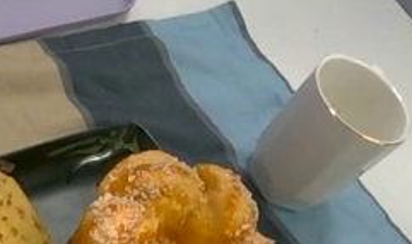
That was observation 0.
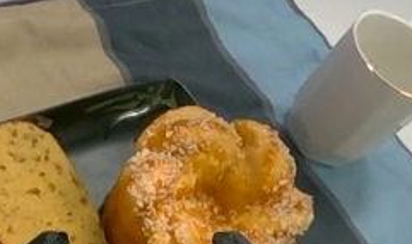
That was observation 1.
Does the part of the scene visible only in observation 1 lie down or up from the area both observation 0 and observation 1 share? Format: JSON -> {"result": "down"}
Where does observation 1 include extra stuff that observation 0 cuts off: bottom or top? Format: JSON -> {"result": "bottom"}
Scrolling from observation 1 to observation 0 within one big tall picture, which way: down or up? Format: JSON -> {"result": "up"}
